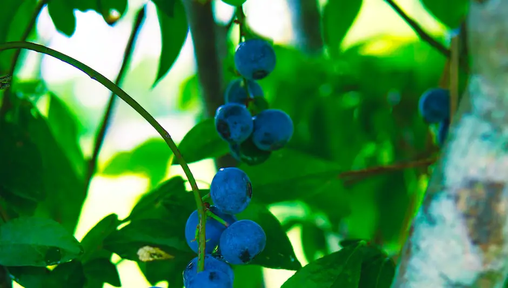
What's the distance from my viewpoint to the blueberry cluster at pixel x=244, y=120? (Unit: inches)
10.9
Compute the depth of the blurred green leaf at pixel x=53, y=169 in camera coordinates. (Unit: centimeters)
34.8
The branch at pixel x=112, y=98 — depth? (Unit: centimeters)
34.5
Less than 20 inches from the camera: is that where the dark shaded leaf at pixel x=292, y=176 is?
yes
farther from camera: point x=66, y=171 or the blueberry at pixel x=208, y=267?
point x=66, y=171
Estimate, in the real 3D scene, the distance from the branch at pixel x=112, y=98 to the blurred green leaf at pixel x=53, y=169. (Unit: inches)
1.5
